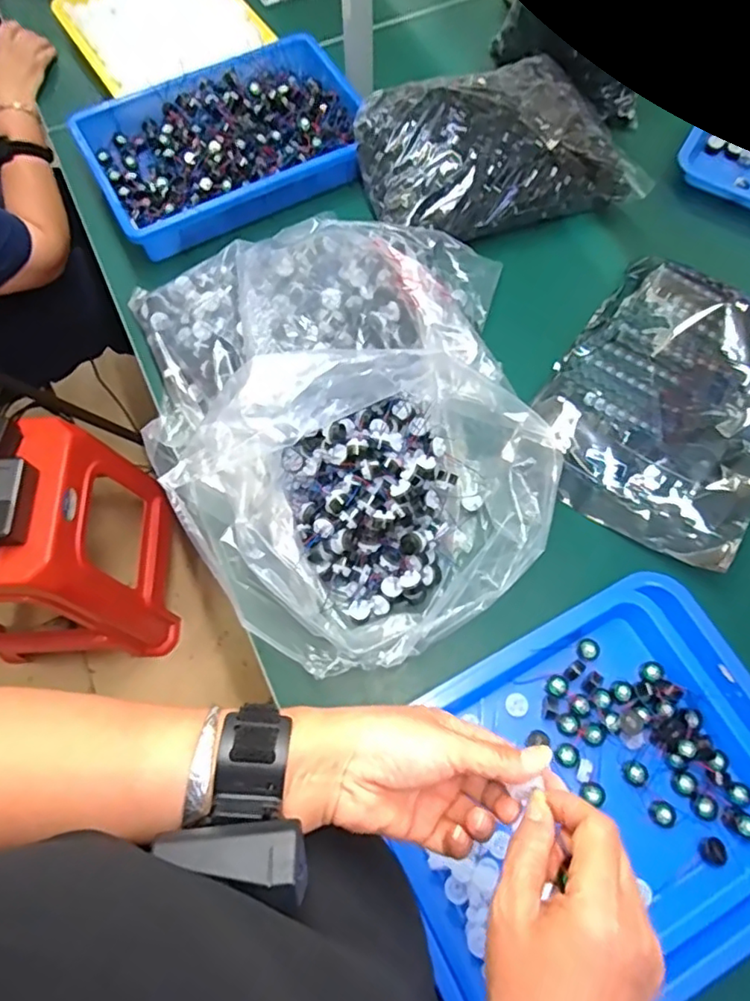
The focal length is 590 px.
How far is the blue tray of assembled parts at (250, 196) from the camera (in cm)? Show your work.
Opposite edges: (105, 199), (357, 93)
Real size ≈ 37.8 cm
Size in the image = √((357 - 105)² + (199 - 93)²) = 273 px
Depth = focal length × real size / size in the image = 590 × 37.8 / 273 = 81.7 cm
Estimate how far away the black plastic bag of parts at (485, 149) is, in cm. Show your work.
Opposite edges: (364, 189), (609, 128)
Real size ≈ 33.7 cm
Size in the image = √((609 - 364)² + (189 - 128)²) = 252 px
Depth = focal length × real size / size in the image = 590 × 33.7 / 252 = 78.9 cm
